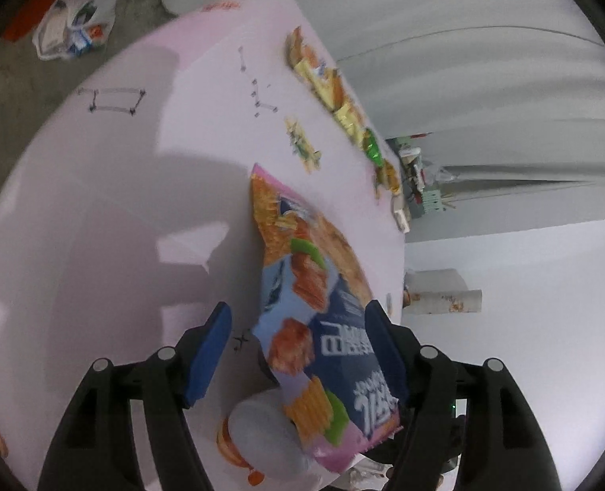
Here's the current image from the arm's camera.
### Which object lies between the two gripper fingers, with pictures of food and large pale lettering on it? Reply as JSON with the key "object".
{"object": "snack bag"}

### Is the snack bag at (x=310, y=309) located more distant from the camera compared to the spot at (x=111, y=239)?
Yes.

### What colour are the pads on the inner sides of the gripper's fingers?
Blue

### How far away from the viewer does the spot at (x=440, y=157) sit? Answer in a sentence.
The camera is separated from the spot at (x=440, y=157) by 118.8 cm.

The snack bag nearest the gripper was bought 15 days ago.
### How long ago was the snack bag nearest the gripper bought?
15 days ago

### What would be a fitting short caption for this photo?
Gripper reaching for a snack bag

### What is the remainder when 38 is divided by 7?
The remainder is 3.

